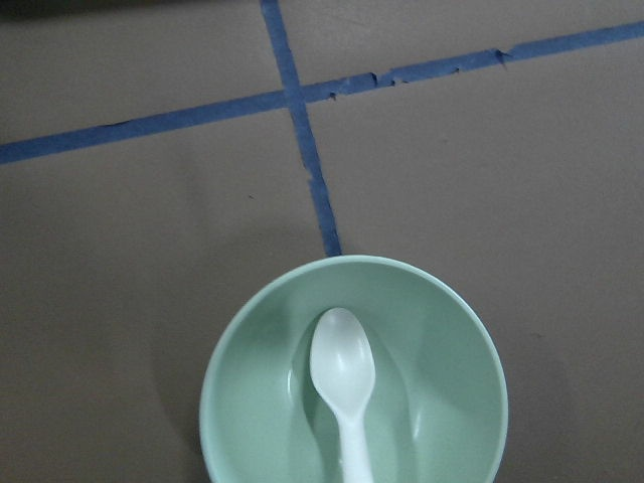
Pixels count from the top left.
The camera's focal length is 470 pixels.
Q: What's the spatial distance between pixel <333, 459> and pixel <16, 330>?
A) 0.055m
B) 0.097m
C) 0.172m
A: C
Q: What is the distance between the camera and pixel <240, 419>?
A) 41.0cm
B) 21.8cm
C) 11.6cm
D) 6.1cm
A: B
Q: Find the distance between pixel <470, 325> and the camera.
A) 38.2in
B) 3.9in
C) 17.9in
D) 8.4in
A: D
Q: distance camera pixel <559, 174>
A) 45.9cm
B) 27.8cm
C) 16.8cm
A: B
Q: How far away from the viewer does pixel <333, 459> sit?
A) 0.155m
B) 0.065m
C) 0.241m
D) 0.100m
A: C
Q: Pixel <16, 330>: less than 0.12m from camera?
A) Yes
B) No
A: B
